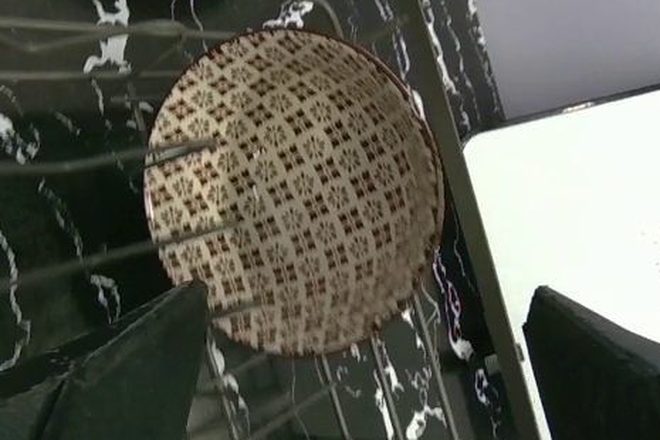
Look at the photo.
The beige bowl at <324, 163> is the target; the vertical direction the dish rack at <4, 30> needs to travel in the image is down.
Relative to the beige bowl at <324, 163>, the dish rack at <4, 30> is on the left in the image.
